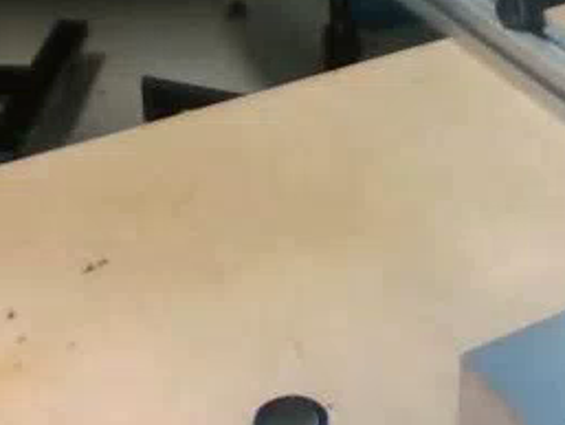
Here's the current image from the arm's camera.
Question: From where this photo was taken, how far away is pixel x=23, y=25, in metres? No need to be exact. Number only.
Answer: 2.39

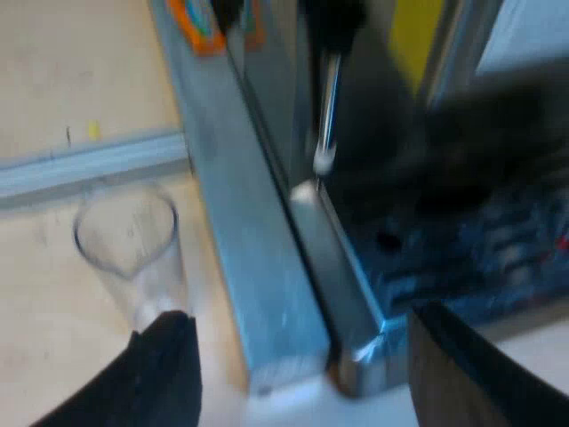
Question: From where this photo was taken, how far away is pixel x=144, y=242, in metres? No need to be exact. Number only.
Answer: 0.40

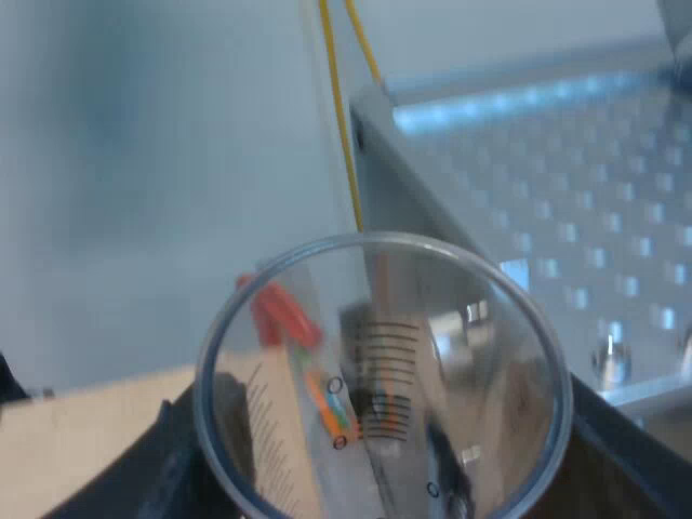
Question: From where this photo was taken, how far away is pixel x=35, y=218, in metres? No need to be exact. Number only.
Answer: 1.10

